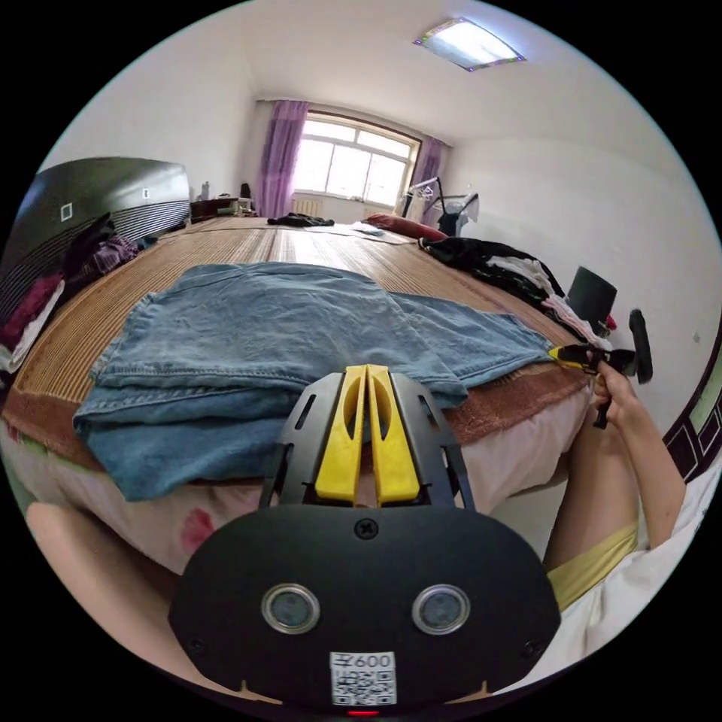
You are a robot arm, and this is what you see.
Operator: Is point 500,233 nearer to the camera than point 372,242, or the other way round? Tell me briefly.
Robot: Comparing how far point 372,242 and point 500,233 are from the camera, the nearer is point 372,242.
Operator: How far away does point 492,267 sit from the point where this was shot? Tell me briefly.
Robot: Point 492,267 sits 85.2 centimetres from the camera.
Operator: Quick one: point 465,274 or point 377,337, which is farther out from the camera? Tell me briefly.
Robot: Between point 465,274 and point 377,337, the one that lies farther from the camera is point 465,274.
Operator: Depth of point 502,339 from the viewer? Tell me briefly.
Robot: The distance from the camera to point 502,339 is 39.4 centimetres.
